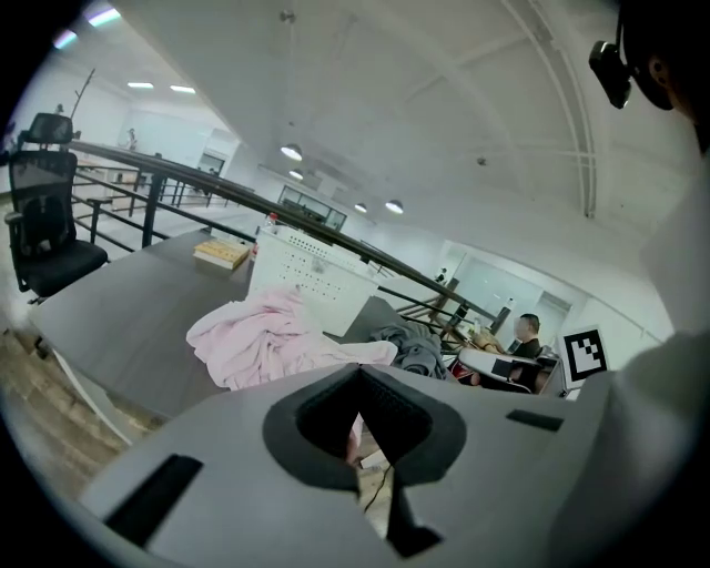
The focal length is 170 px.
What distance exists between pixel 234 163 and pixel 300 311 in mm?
5755

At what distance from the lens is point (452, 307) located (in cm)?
383.0

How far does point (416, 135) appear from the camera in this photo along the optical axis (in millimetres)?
2597

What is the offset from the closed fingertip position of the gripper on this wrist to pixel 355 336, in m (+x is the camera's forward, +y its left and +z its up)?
(0.443, 0.010, -0.133)

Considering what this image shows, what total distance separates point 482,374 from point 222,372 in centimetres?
37.2

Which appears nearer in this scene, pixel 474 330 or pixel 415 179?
pixel 474 330

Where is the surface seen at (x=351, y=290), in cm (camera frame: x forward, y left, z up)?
(46.1, 1.4, -2.3)

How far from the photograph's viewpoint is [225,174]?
3.451m

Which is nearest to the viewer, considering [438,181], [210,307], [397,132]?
[210,307]

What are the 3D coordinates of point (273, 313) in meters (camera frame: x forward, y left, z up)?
(0.283, 0.149, -0.057)

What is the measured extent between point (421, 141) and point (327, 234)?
3416 millimetres

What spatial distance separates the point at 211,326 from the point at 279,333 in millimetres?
128

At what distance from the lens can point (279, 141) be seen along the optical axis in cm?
385.8

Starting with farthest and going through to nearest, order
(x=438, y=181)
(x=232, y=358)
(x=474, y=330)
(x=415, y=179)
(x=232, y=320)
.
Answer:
(x=415, y=179) → (x=438, y=181) → (x=474, y=330) → (x=232, y=320) → (x=232, y=358)

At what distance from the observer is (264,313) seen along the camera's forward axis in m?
0.276

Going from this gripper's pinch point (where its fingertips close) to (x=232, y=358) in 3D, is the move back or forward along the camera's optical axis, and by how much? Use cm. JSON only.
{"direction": "forward", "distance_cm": 10.5}

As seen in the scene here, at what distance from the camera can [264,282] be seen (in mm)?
395

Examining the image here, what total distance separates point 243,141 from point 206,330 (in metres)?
5.583

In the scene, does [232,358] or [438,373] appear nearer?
[232,358]

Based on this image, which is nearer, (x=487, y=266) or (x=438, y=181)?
(x=438, y=181)

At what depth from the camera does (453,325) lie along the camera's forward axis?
146.4cm

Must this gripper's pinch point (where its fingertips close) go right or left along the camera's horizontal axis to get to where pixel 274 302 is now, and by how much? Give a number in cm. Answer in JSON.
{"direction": "left", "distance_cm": 16.0}

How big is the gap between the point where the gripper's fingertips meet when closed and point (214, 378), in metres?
0.268

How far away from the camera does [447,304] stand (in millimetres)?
3841

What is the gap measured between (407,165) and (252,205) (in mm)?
4116

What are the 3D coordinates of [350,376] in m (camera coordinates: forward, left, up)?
(0.093, 0.004, -0.057)

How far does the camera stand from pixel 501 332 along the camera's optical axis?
3.406 metres
